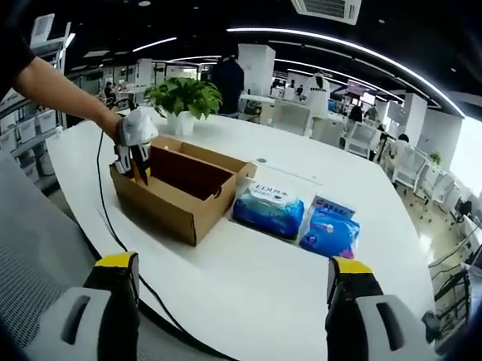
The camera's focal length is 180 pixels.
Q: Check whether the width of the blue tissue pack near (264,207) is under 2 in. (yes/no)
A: no
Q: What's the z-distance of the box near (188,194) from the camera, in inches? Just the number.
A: 17.5
